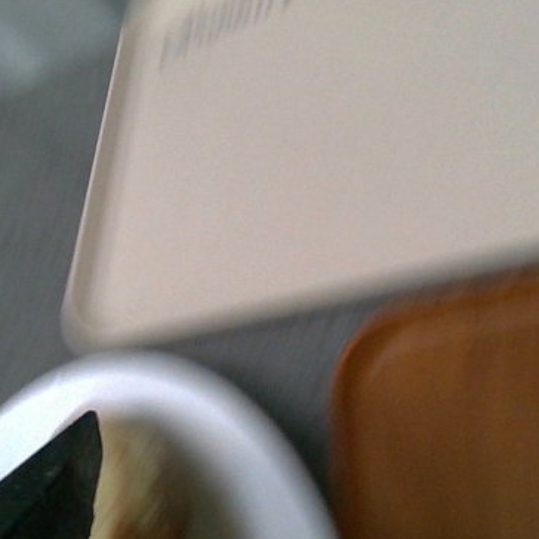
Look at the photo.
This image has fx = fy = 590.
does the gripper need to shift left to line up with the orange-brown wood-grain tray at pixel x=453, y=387 No
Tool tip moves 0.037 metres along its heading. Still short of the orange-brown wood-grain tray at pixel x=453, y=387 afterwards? Yes
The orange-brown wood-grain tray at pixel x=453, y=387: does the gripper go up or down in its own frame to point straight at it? Down
